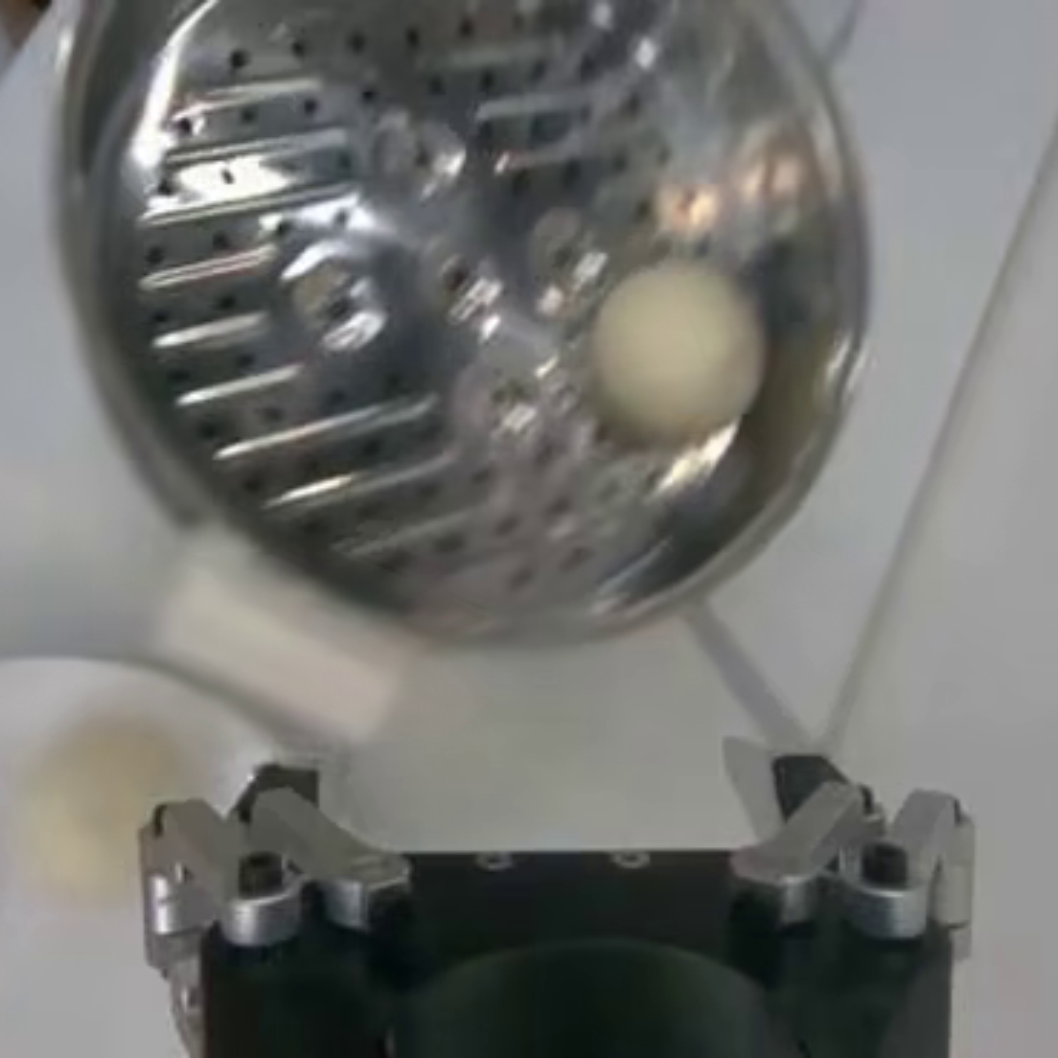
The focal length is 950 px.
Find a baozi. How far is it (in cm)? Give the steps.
Position in the image: (679, 343)
Endpoints: (678, 263), (678, 441)
Size in pixels = 441 - 263 = 178 px
Real size ≈ 7.4 cm
Depth = focal length × real size / size in pixels = 950 × 7.4 / 178 = 39.5 cm
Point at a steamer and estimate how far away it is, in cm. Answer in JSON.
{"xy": [231, 171], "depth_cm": 36.1}
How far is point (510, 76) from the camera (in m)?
0.394
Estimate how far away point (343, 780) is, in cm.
50.6
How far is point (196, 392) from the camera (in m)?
0.356
